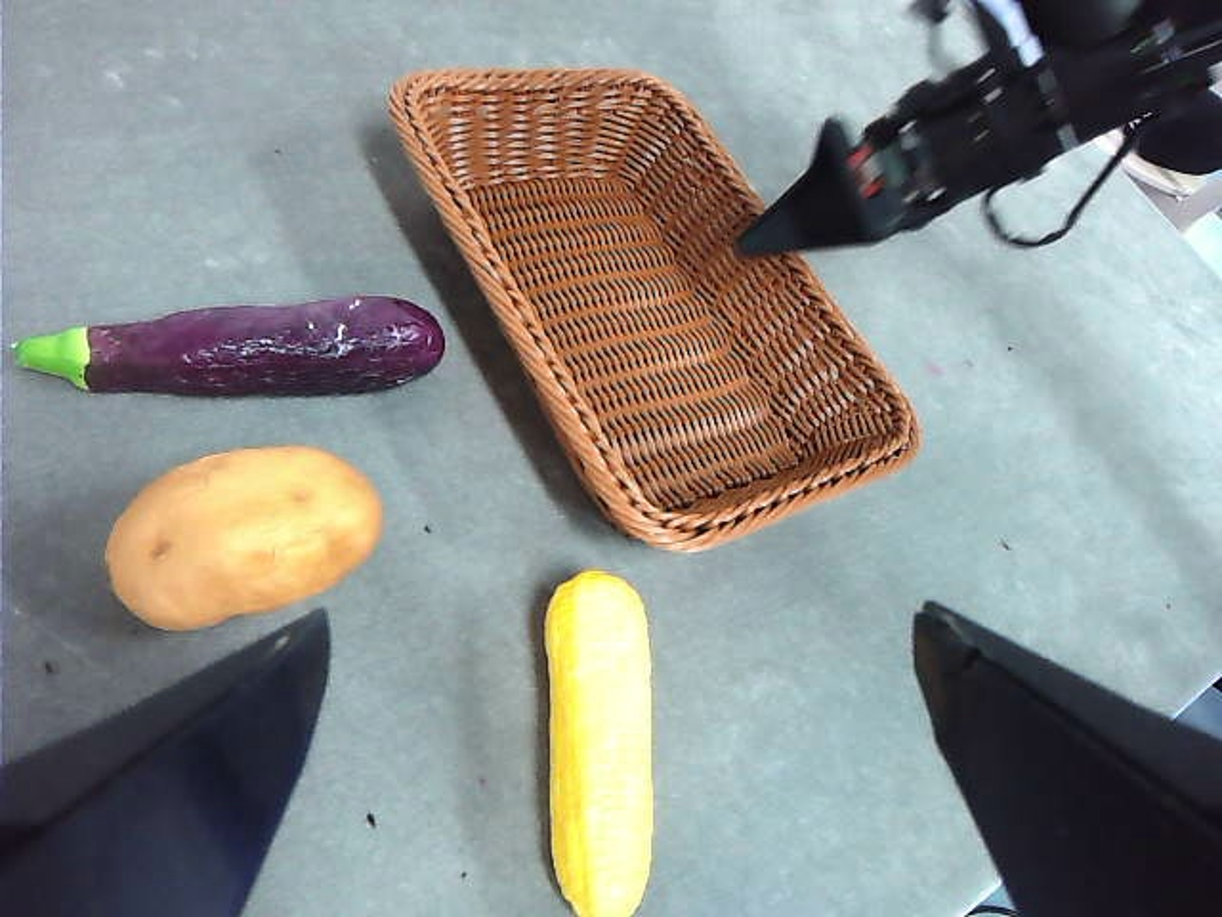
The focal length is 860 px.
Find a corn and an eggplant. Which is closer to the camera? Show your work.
Corn: at (596, 635), depth ≈ 34.8 cm
Eggplant: at (350, 344), depth ≈ 38.6 cm
Compare the depths: 34.8 < 38.6
Answer: corn
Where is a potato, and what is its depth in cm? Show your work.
Pixel: (249, 530)
Endpoints: (223, 453), (263, 611)
Span in pixels = √((263 - 223)² + (611 - 453)²) = 163 px
True span ≈ 5.9 cm
Distance from the camera = focal length × true span / span in pixels = 860 × 5.9 / 163 = 31.1 cm
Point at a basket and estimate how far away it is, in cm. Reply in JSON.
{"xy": [715, 400], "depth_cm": 49.3}
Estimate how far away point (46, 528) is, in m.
0.331
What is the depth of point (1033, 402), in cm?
62.0
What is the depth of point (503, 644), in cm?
37.5
